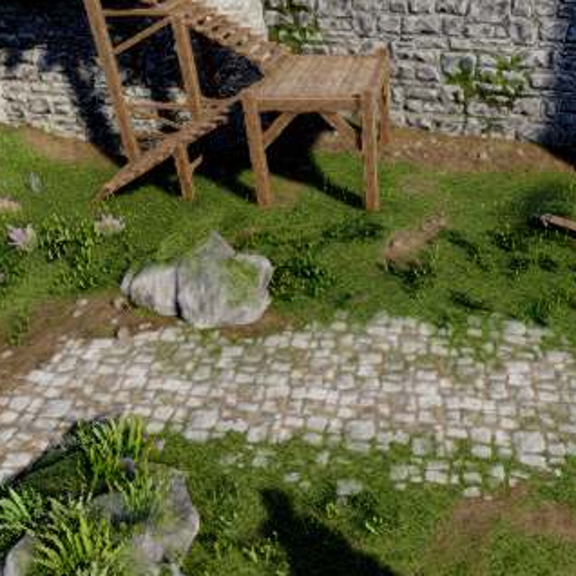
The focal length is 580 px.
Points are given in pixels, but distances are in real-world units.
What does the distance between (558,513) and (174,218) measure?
11.9 meters

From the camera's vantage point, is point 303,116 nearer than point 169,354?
No

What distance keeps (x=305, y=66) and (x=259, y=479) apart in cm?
1157

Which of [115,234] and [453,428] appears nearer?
[453,428]

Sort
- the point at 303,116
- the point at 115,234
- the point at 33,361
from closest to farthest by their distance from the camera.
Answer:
the point at 33,361 → the point at 115,234 → the point at 303,116

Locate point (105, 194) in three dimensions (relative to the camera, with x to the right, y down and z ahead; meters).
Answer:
(-5.11, -2.78, 17.39)

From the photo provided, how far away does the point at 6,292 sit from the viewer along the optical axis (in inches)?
554

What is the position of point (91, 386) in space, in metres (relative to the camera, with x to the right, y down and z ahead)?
(-3.58, 1.77, 11.75)

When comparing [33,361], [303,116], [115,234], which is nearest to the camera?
[33,361]

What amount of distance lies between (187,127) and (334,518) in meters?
11.8

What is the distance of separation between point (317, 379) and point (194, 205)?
749 centimetres

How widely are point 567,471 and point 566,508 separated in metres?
0.63

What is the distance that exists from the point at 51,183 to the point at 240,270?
920 centimetres

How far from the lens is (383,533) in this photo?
852 cm

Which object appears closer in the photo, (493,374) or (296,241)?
(493,374)

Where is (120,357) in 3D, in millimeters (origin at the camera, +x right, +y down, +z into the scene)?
(-3220, 1308, 12296)

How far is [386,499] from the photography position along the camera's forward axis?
351 inches

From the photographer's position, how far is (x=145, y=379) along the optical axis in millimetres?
11713

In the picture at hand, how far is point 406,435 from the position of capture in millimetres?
9761

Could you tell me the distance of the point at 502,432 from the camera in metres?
9.52

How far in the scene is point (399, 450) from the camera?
9.56 metres

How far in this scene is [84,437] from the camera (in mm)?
9802

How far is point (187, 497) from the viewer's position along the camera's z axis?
936 centimetres
